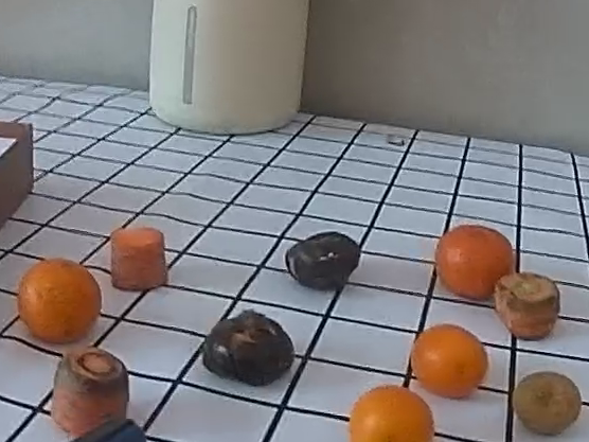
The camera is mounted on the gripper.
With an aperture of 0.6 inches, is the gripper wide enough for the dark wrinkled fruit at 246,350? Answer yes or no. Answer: no
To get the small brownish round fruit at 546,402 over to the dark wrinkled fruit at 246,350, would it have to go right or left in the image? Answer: left
